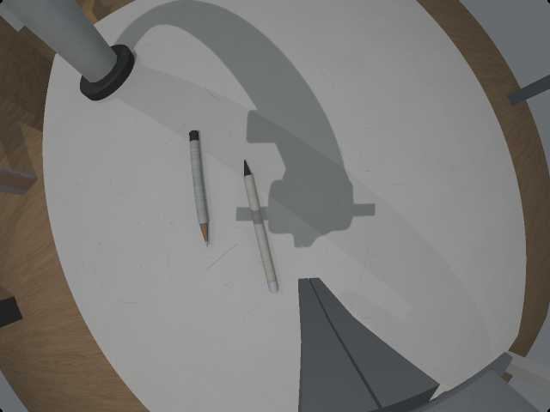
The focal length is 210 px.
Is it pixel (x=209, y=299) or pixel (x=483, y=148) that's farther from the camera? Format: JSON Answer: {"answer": "pixel (x=483, y=148)"}
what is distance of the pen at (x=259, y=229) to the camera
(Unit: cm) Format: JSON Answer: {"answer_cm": 19.3}
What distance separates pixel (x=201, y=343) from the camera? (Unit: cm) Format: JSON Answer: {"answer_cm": 18.8}
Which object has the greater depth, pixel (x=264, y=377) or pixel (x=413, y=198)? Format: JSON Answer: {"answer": "pixel (x=413, y=198)"}
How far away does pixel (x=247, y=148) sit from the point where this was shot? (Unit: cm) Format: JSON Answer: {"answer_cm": 20.6}
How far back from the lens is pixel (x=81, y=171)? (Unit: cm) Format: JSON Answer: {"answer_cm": 18.6}
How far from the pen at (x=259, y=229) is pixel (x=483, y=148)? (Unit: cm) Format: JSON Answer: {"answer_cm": 42.3}
